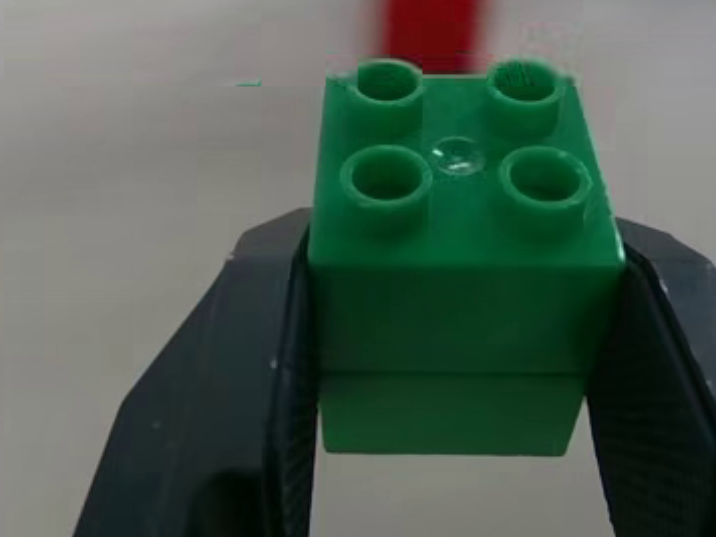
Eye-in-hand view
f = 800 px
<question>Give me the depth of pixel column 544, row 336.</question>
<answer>0.082 m</answer>
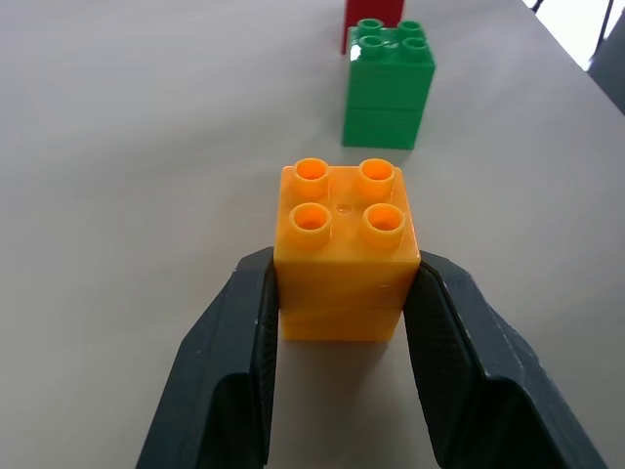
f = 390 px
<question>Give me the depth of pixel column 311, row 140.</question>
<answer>0.171 m</answer>
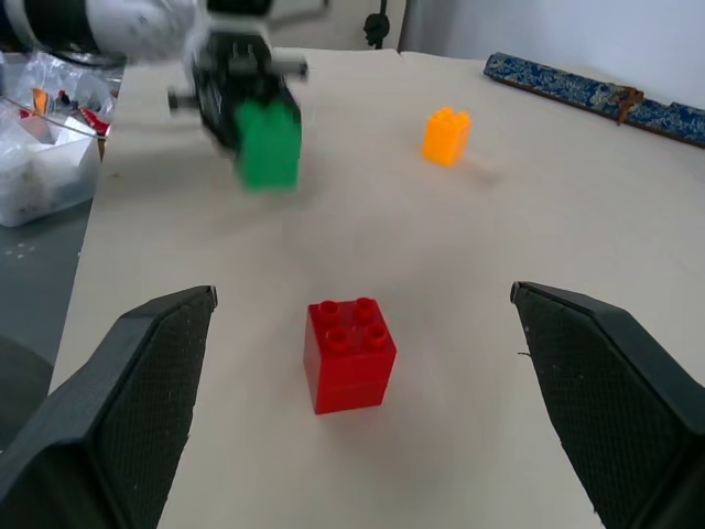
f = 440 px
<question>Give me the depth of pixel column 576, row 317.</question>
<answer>0.078 m</answer>
